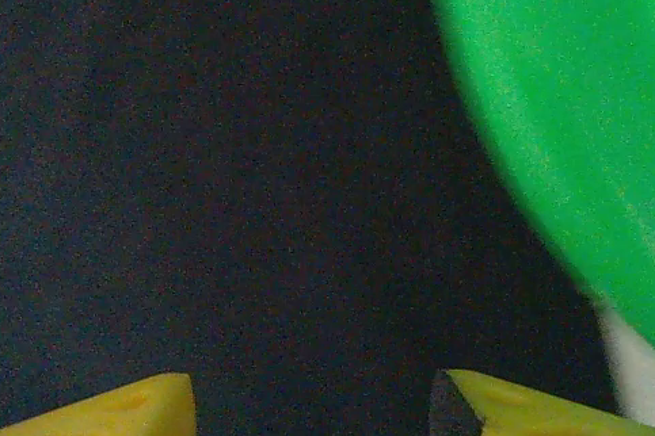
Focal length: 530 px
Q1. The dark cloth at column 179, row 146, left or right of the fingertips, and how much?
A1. left: 4.2 cm

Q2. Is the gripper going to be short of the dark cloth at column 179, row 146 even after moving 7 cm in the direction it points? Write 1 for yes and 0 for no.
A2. 1

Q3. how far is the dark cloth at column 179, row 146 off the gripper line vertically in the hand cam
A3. up: 1.2 cm

